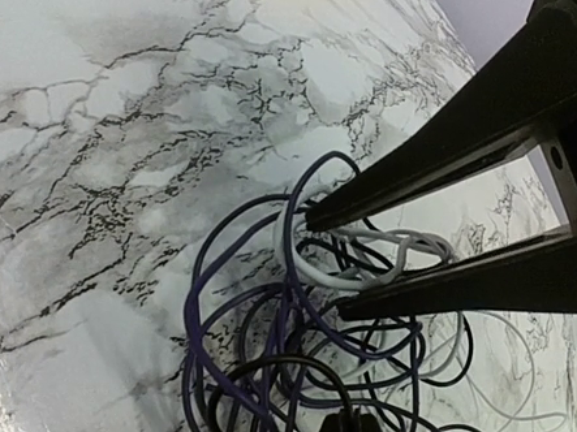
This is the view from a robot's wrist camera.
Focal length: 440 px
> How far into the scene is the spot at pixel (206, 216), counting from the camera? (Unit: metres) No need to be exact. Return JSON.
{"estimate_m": 0.13}
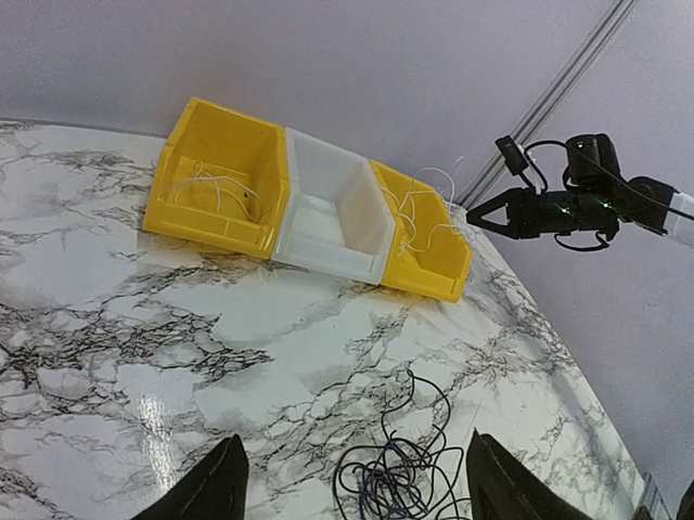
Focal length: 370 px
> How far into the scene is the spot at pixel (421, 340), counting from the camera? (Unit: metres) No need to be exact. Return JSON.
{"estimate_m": 0.40}
